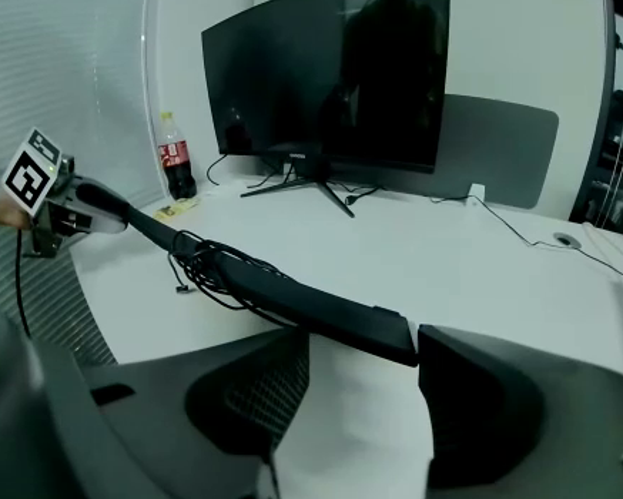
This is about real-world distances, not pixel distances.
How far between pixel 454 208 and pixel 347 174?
306mm

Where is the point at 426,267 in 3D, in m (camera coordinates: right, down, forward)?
(0.165, 0.029, 0.284)

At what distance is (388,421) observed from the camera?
5.82 inches

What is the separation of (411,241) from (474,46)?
1.612ft

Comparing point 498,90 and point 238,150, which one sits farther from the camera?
point 238,150

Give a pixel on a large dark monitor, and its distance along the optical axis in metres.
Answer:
[331,74], 0.340 metres

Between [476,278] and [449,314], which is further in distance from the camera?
[476,278]

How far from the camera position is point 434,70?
24.3 cm

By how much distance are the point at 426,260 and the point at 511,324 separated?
0.487ft

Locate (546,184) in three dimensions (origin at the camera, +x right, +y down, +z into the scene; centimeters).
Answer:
(59.9, -15.8, 33.8)

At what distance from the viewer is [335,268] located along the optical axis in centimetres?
30.9

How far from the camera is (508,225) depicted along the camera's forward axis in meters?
0.34

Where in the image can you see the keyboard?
[274, 287]

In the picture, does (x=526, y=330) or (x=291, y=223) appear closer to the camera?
(x=526, y=330)

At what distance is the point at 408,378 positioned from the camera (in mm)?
174

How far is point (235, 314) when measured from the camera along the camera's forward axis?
26.5cm

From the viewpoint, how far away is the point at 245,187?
661 millimetres

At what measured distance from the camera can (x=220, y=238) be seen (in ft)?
1.37

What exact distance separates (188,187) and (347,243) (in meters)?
0.53
